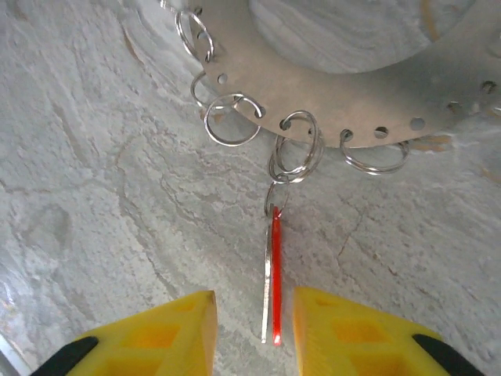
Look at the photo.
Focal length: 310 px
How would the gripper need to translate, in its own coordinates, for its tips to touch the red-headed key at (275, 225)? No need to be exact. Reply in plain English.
Move the gripper 1cm right, 1cm up and 3cm forward.
